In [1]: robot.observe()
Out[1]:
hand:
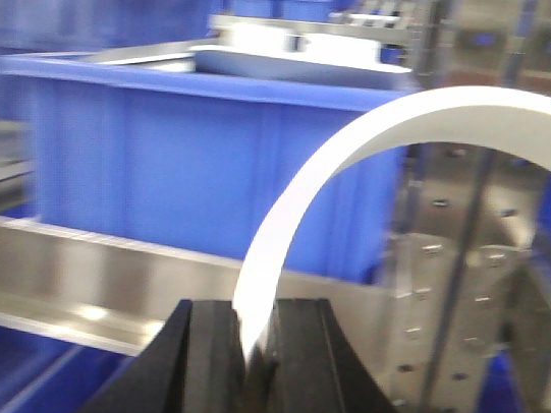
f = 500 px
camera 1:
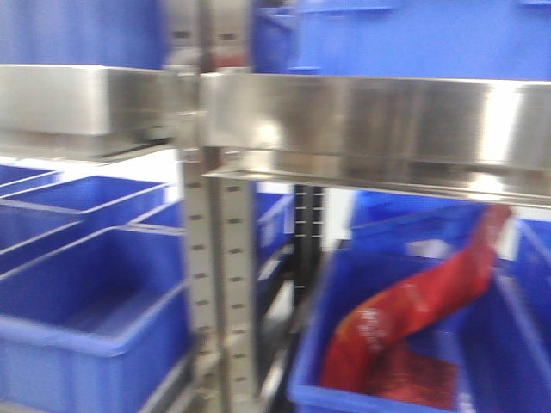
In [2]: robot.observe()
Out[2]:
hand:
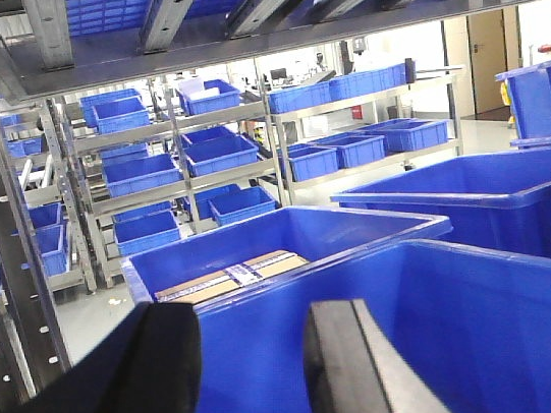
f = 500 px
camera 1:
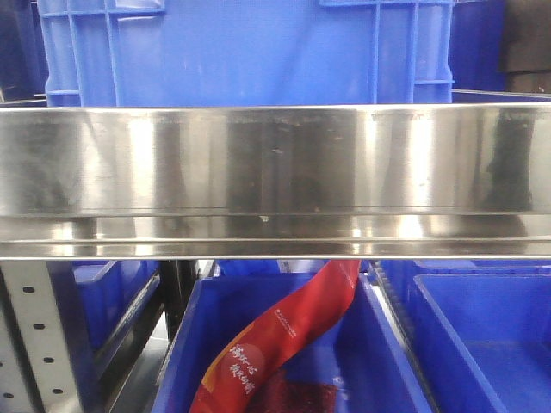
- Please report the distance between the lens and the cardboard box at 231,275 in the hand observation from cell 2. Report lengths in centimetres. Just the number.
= 92.9
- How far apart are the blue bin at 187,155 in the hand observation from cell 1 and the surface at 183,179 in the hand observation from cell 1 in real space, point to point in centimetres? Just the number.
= 2.2
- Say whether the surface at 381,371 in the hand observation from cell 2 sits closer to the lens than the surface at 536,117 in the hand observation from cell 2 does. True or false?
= True.
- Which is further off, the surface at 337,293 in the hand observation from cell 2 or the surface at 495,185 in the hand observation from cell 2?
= surface at 495,185 in the hand observation from cell 2
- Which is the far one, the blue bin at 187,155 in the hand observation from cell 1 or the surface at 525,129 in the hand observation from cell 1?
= blue bin at 187,155 in the hand observation from cell 1
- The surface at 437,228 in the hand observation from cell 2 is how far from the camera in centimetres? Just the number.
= 56.9
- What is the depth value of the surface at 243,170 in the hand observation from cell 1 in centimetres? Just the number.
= 40.9
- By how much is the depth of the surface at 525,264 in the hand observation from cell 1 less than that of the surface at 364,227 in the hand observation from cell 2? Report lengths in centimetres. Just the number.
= 24.8
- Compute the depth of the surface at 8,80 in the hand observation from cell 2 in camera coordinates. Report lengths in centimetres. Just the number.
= 61.9
